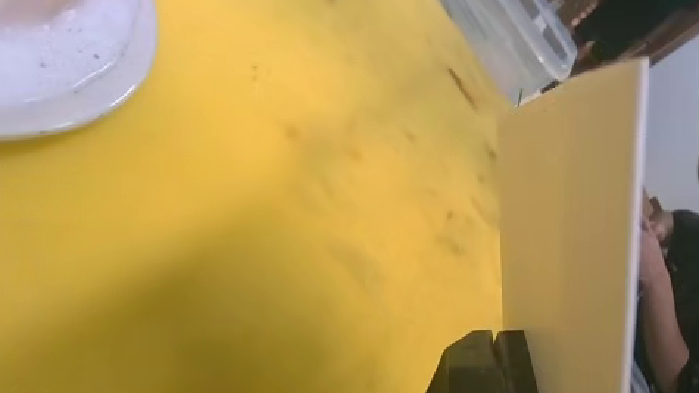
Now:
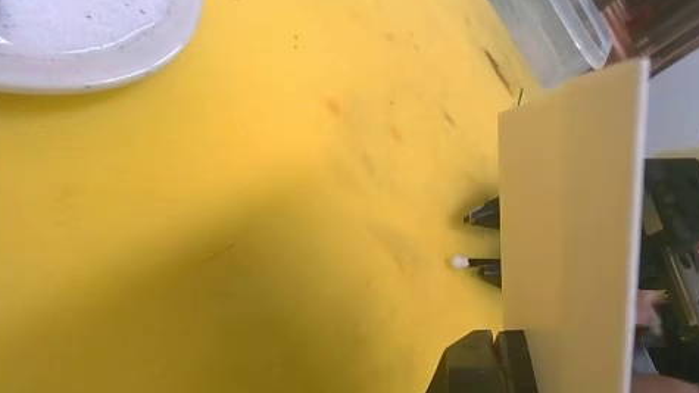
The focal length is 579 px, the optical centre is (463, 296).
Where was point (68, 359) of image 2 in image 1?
[30, 387]
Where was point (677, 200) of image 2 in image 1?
hidden
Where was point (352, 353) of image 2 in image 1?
[312, 369]
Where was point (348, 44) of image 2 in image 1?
[306, 71]
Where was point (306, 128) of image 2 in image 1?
[265, 155]
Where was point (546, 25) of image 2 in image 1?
[510, 39]
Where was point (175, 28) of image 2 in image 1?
[129, 69]
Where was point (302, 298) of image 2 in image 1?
[261, 318]
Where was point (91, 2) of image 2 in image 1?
[45, 51]
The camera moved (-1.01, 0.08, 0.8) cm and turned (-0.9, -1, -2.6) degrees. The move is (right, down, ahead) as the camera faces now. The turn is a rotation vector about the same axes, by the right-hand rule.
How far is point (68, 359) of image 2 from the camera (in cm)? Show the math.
In image 1: (30, 387)
Lens distortion: too large to triangulate
Estimated depth ~ 9.0 cm
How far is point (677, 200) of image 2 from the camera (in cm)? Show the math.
In image 1: hidden, so can't triangulate
Estimated depth ~ 23.3 cm
